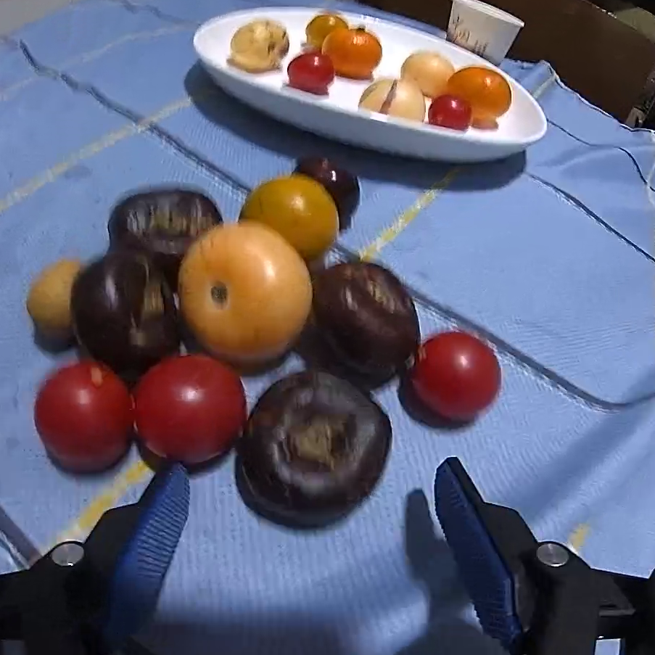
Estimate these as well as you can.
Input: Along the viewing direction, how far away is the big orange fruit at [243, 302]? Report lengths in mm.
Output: The big orange fruit at [243, 302] sits about 130 mm away.
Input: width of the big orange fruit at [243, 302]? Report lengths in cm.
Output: It's about 4.5 cm across.
